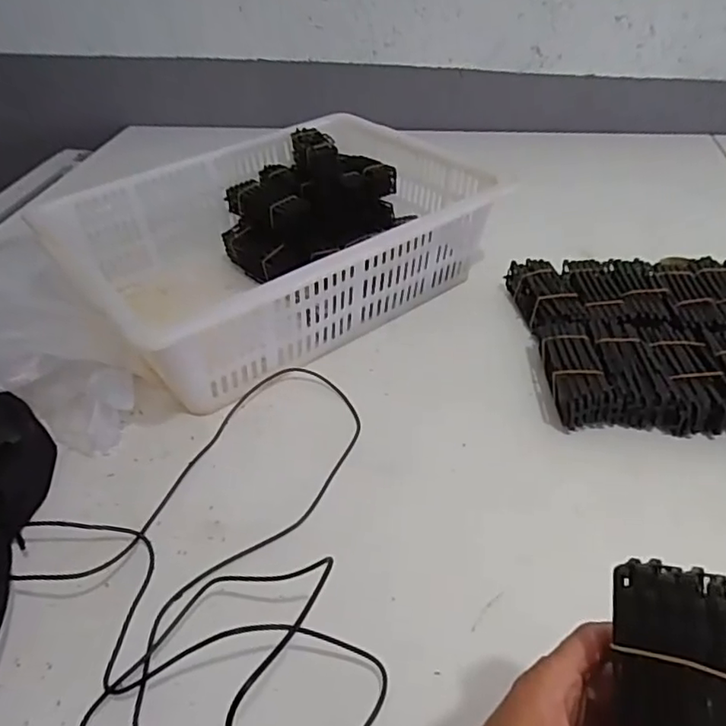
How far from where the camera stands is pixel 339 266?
0.626 metres

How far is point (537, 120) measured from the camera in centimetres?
120.6

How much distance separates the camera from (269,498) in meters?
0.545

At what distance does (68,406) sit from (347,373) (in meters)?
0.304

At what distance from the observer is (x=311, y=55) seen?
124.2 cm

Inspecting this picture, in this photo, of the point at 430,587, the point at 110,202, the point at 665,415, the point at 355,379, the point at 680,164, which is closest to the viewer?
the point at 430,587

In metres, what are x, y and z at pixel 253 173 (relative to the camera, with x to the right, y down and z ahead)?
(-0.162, -0.281, 0.891)

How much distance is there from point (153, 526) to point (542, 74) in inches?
42.79

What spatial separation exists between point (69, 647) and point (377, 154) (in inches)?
28.30

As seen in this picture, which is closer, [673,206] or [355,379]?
[355,379]

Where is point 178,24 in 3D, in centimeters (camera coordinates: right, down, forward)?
(-40.1, -73.6, 130.6)

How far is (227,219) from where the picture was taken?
2.882 ft

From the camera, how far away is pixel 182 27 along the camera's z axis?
1.303 meters

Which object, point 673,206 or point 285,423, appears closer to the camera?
point 285,423

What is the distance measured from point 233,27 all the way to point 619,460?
1179mm

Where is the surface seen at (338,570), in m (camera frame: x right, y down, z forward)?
(-0.020, 0.166, 0.480)

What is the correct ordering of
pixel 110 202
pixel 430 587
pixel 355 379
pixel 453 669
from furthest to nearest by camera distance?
pixel 110 202 > pixel 355 379 > pixel 430 587 > pixel 453 669

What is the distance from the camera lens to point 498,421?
1.988 ft

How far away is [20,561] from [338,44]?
3.623 ft

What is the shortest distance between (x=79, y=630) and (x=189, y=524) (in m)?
0.113

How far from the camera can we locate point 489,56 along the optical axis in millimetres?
1165

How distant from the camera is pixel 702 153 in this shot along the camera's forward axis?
3.632ft
